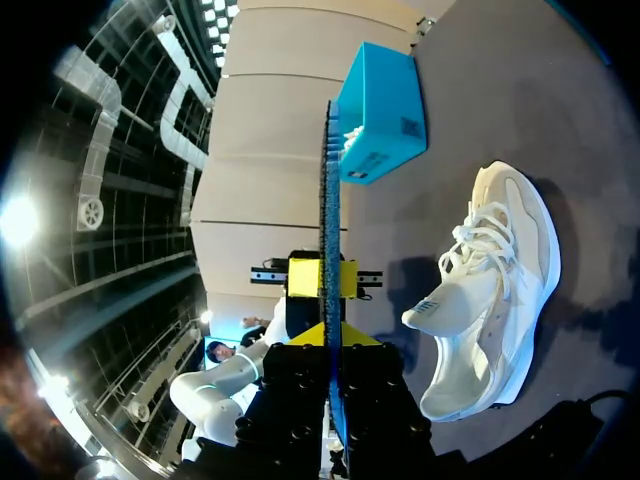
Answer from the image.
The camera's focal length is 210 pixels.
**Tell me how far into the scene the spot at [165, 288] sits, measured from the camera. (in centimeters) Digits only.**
411.7

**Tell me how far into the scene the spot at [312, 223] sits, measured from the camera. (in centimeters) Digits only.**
169.9

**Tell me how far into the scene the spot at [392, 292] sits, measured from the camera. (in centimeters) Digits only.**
50.4

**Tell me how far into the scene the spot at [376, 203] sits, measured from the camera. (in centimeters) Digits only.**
63.3

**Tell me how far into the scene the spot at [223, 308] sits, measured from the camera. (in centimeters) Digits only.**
184.8

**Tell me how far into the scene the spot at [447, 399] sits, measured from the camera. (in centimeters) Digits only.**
15.6

